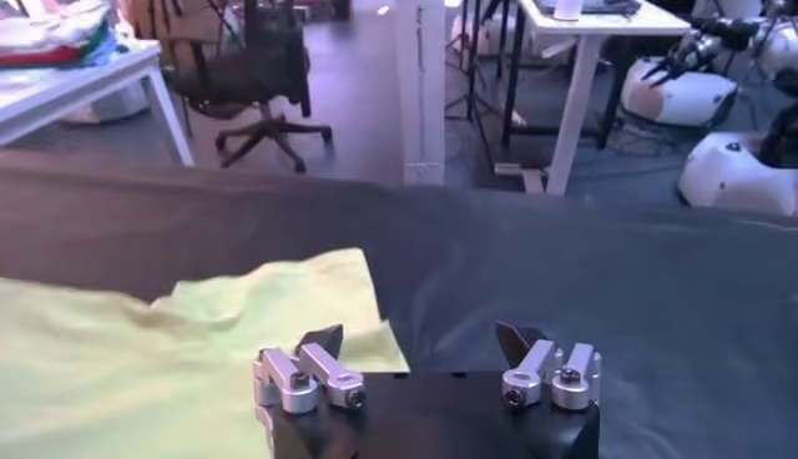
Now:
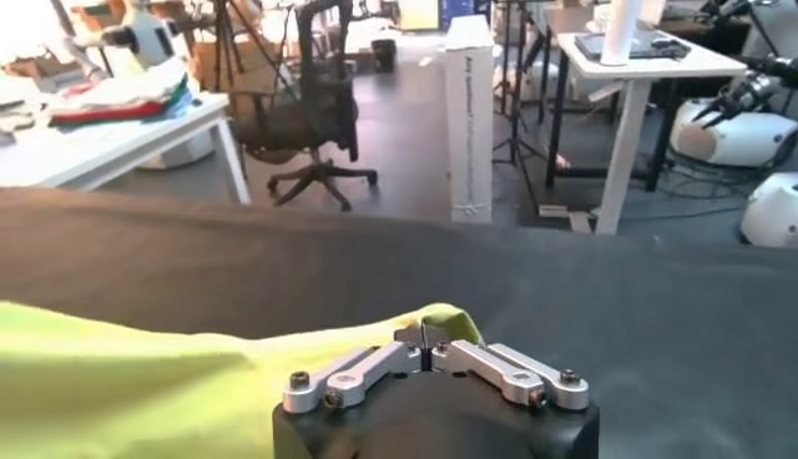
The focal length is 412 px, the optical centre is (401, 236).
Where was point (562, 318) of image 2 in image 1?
[495, 280]
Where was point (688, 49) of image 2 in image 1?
[638, 5]
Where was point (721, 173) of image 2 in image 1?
[666, 132]
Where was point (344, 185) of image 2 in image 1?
[297, 141]
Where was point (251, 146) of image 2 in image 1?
[194, 99]
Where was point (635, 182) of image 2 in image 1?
[587, 141]
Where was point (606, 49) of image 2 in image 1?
[560, 3]
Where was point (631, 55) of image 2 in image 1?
[583, 10]
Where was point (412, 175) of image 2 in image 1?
[368, 131]
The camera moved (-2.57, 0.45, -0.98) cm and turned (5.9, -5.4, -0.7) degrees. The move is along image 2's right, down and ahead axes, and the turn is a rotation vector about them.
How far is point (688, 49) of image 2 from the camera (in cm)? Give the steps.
In image 1: (638, 5)
Lens distortion: small
Without the rotation = (638, 5) rotated by (-5.9, 5.4, 0.7) degrees = (681, 49)
Shift in x = 681 − 688 = -7 px, too small to triangulate
Depth by eye ≈ 108.7 cm
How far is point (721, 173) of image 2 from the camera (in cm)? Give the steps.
In image 1: (666, 132)
Lens distortion: small
Without the rotation = (666, 132) rotated by (-5.9, 5.4, 0.7) degrees = (719, 174)
Shift in x = 719 − 721 = -2 px, too small to triangulate
Depth by eye ≈ 213.2 cm
